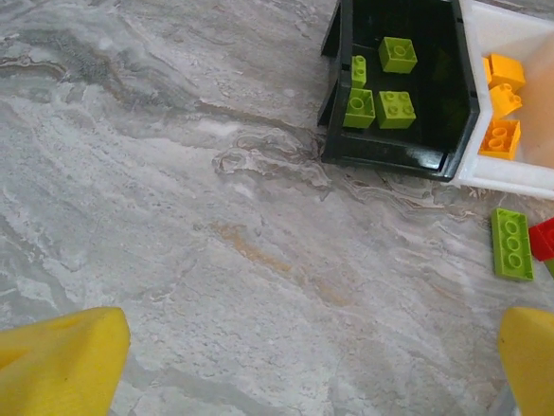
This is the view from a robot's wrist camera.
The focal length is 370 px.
[request] If the small red plastic brick at pixel <552, 240> were pushed directly away from the centre of the photo, which way would it move in the image, right or left?
[reply] right
[request] Which half, bottom or top, does the small red plastic brick at pixel <552, 240> occupy after the frame is given a three-quarter turn anticlockwise?
[reply] bottom
